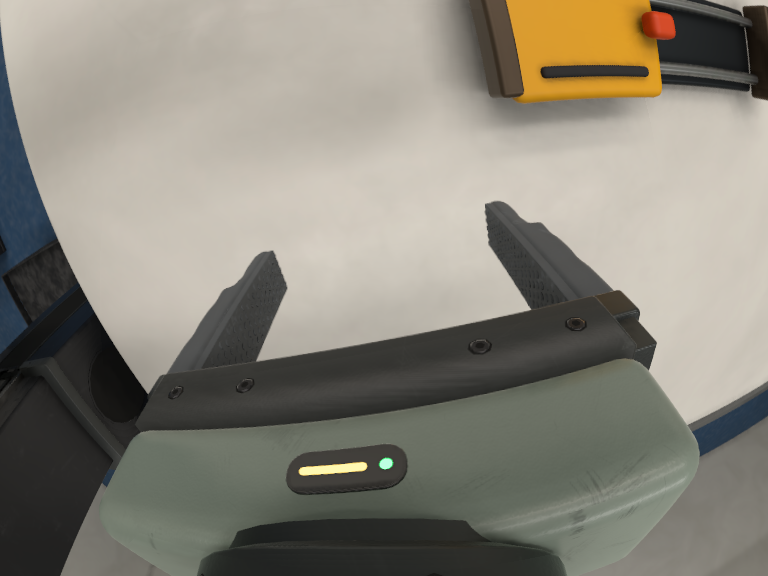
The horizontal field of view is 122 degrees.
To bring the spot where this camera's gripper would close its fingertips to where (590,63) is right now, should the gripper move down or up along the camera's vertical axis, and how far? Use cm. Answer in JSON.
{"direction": "up", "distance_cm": 12.8}

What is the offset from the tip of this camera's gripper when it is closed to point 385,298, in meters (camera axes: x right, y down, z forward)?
(0.003, 0.031, 0.139)

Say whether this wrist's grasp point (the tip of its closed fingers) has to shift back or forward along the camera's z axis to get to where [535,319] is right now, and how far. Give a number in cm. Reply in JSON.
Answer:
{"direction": "back", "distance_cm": 11.4}

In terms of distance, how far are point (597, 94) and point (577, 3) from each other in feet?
0.21

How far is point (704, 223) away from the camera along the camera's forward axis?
28.1 centimetres

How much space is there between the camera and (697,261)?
30.4 cm

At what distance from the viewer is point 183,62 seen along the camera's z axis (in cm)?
21.7

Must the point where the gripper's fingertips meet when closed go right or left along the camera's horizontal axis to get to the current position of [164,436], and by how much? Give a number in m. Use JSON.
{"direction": "left", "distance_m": 0.045}

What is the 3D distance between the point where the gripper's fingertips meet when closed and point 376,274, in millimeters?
127

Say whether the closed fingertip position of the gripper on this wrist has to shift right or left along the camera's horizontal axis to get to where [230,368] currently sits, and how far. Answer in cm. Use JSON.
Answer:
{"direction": "left", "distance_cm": 3.5}

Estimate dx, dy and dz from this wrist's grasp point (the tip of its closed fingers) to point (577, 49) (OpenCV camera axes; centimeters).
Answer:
(12.8, -13.4, -0.8)

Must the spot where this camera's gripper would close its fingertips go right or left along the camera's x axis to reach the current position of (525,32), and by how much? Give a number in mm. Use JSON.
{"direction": "right", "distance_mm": 90}

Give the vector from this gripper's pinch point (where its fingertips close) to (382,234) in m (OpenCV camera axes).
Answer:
(0.000, -0.022, 0.109)

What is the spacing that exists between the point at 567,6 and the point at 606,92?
65 mm

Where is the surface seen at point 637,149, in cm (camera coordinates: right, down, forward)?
(22.5, -12.3, 25.1)

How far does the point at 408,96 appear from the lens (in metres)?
0.24

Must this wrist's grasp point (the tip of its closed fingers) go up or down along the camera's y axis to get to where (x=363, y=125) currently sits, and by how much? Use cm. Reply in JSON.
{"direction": "up", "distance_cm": 9.9}

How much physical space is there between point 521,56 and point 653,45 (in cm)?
11.3

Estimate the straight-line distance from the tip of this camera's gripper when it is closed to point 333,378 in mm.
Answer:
121

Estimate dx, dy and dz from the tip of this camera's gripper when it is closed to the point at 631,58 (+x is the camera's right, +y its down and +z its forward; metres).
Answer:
(0.174, -0.139, -0.010)
